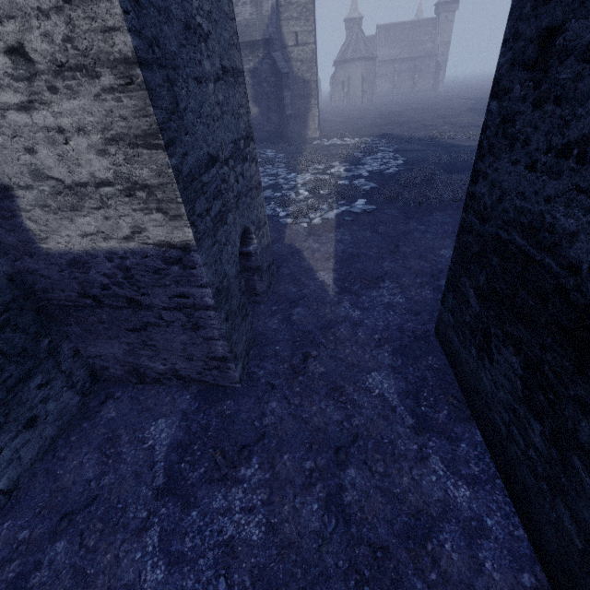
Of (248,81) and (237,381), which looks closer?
(237,381)

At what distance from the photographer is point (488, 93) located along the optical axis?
4903cm

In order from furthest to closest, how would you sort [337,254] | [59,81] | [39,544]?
[337,254] > [39,544] > [59,81]

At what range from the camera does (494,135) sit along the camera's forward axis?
3234mm

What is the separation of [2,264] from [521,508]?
6.43m

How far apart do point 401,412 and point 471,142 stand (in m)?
20.6

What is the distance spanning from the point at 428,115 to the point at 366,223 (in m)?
30.6

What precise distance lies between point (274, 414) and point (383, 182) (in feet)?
39.7

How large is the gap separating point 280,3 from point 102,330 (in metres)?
28.3

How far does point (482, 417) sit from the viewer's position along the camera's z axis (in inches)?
146

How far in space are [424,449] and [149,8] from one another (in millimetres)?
5362

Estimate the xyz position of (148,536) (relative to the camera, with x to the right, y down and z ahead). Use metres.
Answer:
(-1.60, 2.64, 3.23)

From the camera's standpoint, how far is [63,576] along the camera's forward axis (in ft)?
9.91

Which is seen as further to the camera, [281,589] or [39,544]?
[39,544]

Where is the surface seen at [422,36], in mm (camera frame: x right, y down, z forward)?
(27605, -55908, 63781)

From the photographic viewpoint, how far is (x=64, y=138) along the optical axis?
276cm

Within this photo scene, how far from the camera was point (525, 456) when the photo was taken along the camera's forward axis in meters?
2.88

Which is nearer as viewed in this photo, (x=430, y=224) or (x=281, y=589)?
(x=281, y=589)

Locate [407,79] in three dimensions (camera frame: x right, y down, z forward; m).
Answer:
(25.37, -48.75, 66.81)

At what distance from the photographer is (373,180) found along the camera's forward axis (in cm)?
1370

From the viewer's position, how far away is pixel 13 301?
12.2ft

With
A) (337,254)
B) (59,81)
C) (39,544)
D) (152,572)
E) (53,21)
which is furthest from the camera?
(337,254)

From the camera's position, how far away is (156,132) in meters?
2.64
